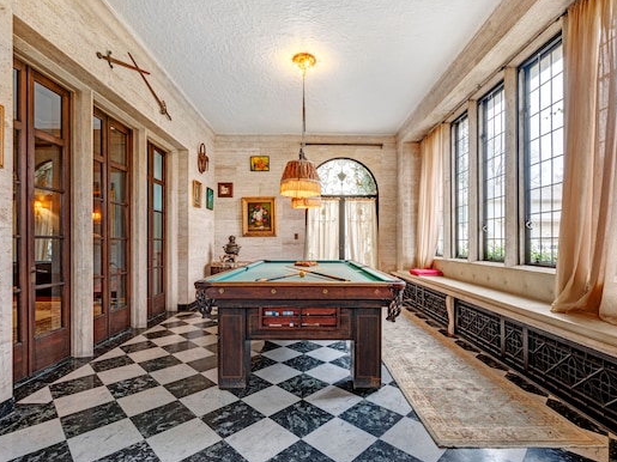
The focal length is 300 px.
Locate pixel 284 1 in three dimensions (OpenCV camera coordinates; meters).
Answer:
(-0.22, -2.11, 2.80)

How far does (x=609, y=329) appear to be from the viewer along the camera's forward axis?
1965mm

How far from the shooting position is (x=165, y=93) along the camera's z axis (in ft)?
14.1

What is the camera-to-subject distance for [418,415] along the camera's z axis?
209 cm

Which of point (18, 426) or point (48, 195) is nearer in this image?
point (18, 426)

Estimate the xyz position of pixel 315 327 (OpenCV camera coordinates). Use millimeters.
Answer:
(62, 800, 2527)

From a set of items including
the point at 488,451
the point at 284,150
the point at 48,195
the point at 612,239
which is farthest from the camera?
the point at 284,150

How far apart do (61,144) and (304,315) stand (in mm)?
2875

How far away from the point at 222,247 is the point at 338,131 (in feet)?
11.4

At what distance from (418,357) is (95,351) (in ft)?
11.2

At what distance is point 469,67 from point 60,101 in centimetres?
440

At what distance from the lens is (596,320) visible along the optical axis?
2.20 m

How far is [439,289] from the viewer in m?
4.15

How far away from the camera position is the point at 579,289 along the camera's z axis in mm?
2412

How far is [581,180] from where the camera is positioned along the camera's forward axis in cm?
245

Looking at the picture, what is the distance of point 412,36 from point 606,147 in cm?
214

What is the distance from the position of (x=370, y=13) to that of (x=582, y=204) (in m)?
2.53

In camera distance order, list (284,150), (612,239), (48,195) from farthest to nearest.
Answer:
(284,150) → (48,195) → (612,239)

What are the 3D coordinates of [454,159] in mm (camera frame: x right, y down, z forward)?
(2493, -1215, 5176)

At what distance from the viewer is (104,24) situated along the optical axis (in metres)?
2.94

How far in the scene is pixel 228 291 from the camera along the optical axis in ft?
7.83

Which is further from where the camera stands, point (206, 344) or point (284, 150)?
point (284, 150)

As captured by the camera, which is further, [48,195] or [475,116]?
[475,116]
